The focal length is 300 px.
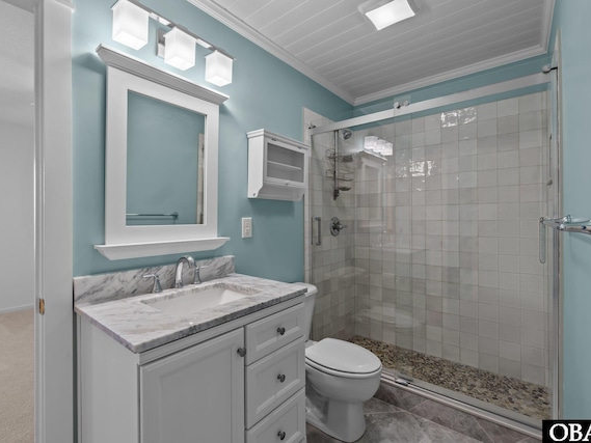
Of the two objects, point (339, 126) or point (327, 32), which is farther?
point (339, 126)

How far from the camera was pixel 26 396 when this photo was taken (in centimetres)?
197

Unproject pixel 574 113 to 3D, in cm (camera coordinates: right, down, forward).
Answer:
(108, -42, 119)

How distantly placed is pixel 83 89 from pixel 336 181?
6.37 ft

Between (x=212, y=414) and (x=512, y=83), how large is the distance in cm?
234

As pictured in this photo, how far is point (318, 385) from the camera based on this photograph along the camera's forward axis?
175cm

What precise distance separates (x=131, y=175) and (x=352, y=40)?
176 centimetres

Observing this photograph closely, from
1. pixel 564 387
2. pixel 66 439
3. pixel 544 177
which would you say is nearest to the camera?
pixel 66 439

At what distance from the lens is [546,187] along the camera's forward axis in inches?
82.5

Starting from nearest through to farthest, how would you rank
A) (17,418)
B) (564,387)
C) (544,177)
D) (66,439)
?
(66,439), (564,387), (17,418), (544,177)

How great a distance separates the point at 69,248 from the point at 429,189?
250 cm

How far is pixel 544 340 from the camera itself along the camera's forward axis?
220cm

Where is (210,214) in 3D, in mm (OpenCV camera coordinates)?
(-488, -42, 1692)

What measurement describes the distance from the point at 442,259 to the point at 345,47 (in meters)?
1.84

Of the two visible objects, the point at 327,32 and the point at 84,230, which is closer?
the point at 84,230

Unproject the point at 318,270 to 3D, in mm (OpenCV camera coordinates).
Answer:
(192, 418, 2563)

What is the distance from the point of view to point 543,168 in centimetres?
216

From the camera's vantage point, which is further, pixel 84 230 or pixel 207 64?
pixel 207 64

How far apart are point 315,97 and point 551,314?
7.51ft

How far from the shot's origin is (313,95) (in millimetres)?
2581

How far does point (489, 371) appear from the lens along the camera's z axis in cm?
236

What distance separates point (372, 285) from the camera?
2766 millimetres

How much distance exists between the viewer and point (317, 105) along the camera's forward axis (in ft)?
8.64
